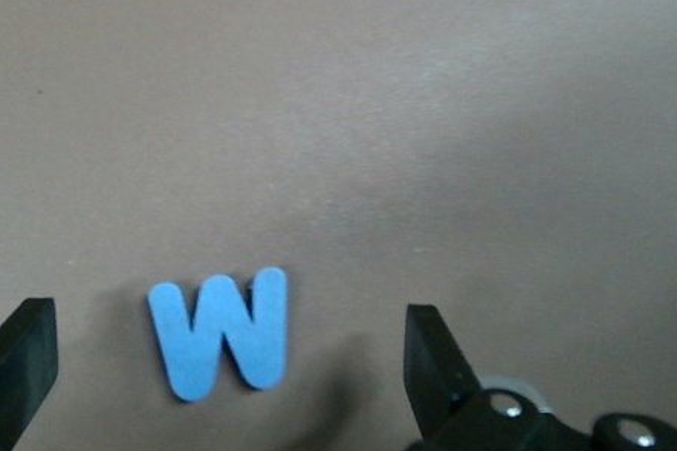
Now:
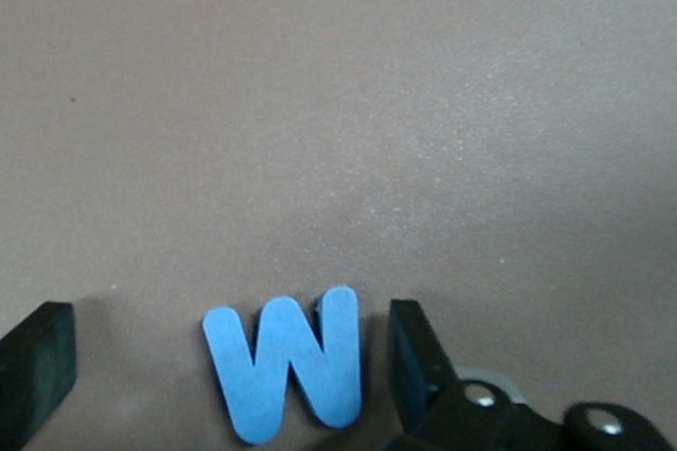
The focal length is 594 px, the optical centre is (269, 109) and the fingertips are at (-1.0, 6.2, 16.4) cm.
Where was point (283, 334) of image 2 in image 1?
[218, 308]
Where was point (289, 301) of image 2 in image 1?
[226, 279]
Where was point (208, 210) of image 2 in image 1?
[158, 196]
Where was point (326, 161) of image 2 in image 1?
[267, 156]
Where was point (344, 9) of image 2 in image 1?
[292, 18]
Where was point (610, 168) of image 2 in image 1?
[519, 171]
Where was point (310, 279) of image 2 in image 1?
[247, 260]
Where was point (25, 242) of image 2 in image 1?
out of view
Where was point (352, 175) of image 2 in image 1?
[289, 169]
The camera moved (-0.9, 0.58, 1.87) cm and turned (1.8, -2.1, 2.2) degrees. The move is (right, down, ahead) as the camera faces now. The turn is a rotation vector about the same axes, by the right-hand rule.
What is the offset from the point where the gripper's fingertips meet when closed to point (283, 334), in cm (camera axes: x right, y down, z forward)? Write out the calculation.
Same point in image 1: (218, 308)
Lens distortion: small
Without the rotation = (218, 308) rotated by (-1.8, 2.1, -2.2) degrees = (248, 330)
Disparity in x = 248 - 283 = -35 px
Pixels from centre = 248 - 269 = -21 px
Depth = (focal length * move right - pixels from centre * move ahead) / disparity = (594 * (-0.9) - (-21) * 1.87) / (-35) = (-534.6 - (-39.27)) / (-35) = -495.33 / (-35) = 14.2 cm
Right of the camera = (x - centre x) * depth / focal length = (283 - 269) * 14.2 / 594 = 0.3 cm
Down from the camera = (y - centre y) * depth / focal length = (334 - 109) * 14.2 / 594 = 5.4 cm
From the fingertips = (right, down, depth) - fingertips = (0.3, 5.4, 14.2) - (-1.0, 6.2, 16.4) = (1.3, -0.8, -2.2) cm
Would the fingertips close on that exact spot? yes
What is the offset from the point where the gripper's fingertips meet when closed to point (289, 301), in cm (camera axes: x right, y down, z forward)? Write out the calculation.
Same point in image 1: (226, 279)
Lens distortion: small
Without the rotation = (226, 279) rotated by (-1.8, 2.1, -2.2) degrees = (254, 300)
Disparity in x = 254 - 289 = -35 px
Pixels from centre = 254 - 269 = -15 px
Depth = (focal length * move right - pixels from centre * move ahead) / disparity = (594 * (-0.9) - (-15) * 1.87) / (-35) = (-534.6 - (-28.05)) / (-35) = -506.55 / (-35) = 14.5 cm
Right of the camera = (x - centre x) * depth / focal length = (289 - 269) * 14.5 / 594 = 0.5 cm
Down from the camera = (y - centre y) * depth / focal length = (301 - 109) * 14.5 / 594 = 4.7 cm
From the fingertips = (right, down, depth) - fingertips = (0.5, 4.7, 14.5) - (-1.0, 6.2, 16.4) = (1.5, -1.5, -1.9) cm
Would the fingertips close on that exact spot? maybe
